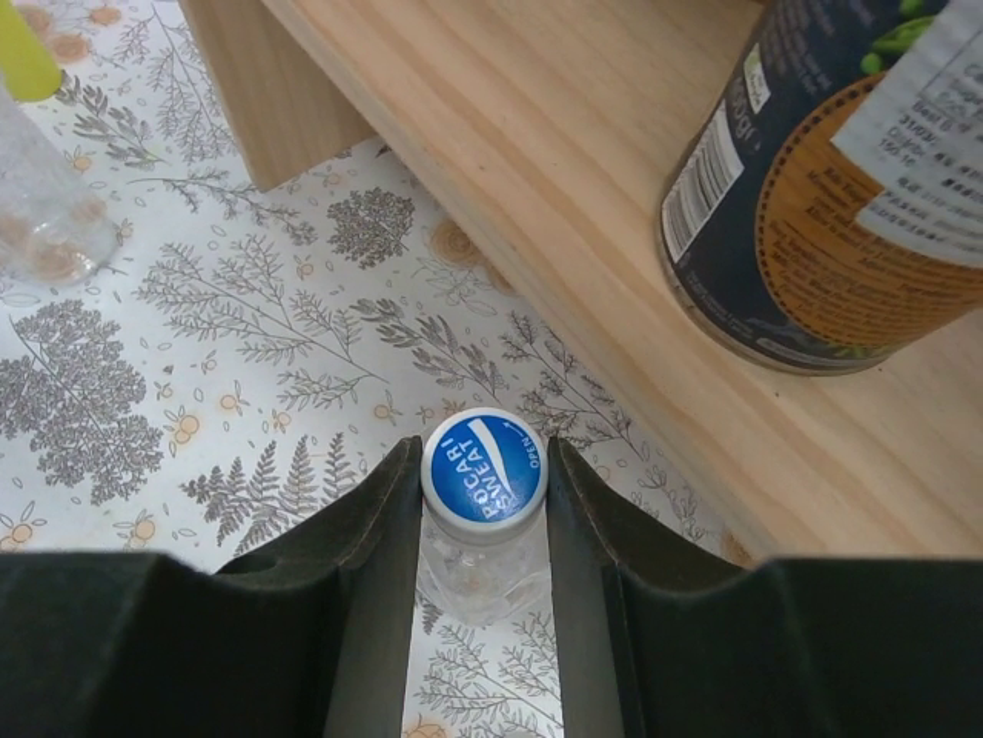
<question>Tell me the gap between the fingertips and the cap @ (483,474). [cm] Format: JSON</question>
<answer>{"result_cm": 2.2}</answer>
